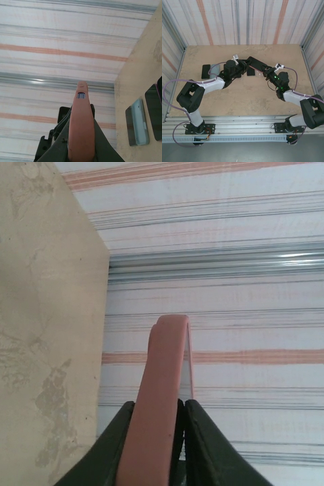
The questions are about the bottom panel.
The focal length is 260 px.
Operator: How much distance separates the camera from the pink phone case at (x=161, y=388)? I need it in cm. Answer in JSON.
Robot: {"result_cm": 8}
Operator: What's the z-distance of the spot at (x=258, y=195) from the camera? I need it in cm. Answer in JSON.
Robot: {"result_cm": 50}
Operator: please estimate depth for the spot at (x=129, y=460)
I need it in cm. Answer in JSON.
Robot: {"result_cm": 6}
Operator: I wonder if the spot at (x=304, y=238) is further away from the camera than the spot at (x=100, y=189). Answer in JSON.
Robot: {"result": true}
Operator: What depth would a depth sensor at the camera report for the spot at (x=186, y=191)? I need it in cm. Answer in JSON.
Robot: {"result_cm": 50}
Operator: How far is the spot at (x=314, y=210) beyond the spot at (x=131, y=455) as seen from the camera? I need it in cm. Answer in JSON.
Robot: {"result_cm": 47}
